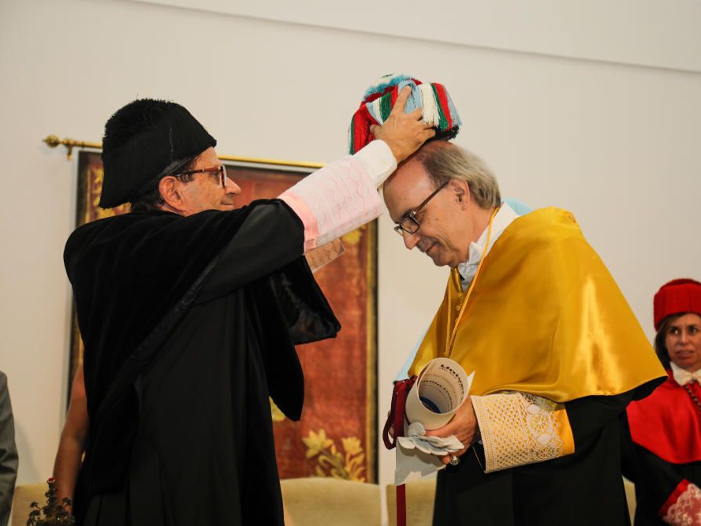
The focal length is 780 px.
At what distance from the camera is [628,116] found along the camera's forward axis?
564cm

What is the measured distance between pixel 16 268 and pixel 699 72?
16.2ft

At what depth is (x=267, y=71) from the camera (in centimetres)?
497

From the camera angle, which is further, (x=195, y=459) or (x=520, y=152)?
(x=520, y=152)

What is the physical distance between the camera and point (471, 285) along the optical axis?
263cm

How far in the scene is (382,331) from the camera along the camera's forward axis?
4903 mm

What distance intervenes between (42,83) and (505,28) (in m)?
3.08

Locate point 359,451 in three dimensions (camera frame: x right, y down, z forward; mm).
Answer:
(51, 1110, 4594)

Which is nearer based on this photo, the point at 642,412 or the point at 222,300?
the point at 222,300

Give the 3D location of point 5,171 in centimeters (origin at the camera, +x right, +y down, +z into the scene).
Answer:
(-195, -52, 445)

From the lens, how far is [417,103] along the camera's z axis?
7.83 ft

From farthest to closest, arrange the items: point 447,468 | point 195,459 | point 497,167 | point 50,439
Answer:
point 497,167 → point 50,439 → point 447,468 → point 195,459

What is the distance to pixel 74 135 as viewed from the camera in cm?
458

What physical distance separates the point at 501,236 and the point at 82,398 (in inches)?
70.2

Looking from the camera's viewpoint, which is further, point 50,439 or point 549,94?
point 549,94

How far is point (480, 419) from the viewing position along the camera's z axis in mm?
2166

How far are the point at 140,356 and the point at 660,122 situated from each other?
16.2 feet

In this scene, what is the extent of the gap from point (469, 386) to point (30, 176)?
329 cm

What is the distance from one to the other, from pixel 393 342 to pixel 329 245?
246cm

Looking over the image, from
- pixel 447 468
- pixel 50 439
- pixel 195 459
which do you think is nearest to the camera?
pixel 195 459

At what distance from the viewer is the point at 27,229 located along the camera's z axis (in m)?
4.43

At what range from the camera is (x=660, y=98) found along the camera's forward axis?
18.8 ft

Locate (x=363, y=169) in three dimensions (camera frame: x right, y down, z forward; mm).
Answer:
(34, -240, 1993)
